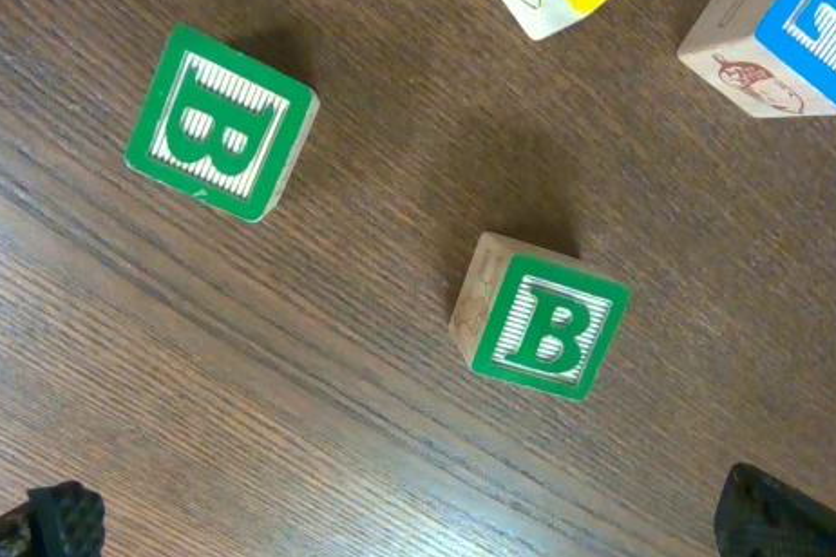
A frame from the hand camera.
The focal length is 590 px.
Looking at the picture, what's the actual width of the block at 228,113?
Around 1.3 inches.
